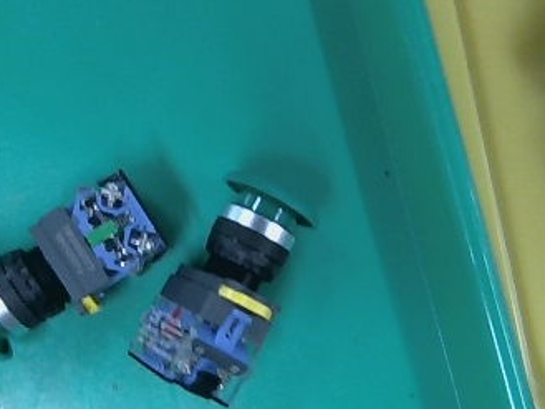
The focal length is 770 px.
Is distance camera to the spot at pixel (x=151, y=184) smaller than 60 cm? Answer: yes
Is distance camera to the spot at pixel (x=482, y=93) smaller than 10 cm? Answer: no
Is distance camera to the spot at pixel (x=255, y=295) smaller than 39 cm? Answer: yes
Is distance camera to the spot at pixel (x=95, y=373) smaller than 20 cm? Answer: no
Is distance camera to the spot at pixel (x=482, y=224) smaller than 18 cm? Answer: no
